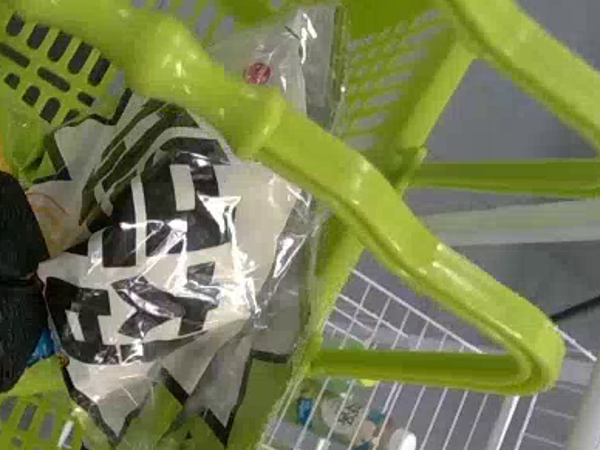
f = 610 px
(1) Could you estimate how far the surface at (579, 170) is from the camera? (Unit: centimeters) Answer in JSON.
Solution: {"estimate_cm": 15.0}
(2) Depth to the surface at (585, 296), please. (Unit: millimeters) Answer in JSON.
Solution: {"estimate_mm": 1658}
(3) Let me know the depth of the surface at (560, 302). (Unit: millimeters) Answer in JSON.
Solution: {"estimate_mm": 1617}
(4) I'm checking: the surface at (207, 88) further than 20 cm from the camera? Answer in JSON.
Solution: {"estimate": false}
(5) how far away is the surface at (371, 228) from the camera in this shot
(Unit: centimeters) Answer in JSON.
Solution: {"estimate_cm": 9.7}
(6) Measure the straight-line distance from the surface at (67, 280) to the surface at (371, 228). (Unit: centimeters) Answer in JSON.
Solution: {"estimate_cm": 9.3}
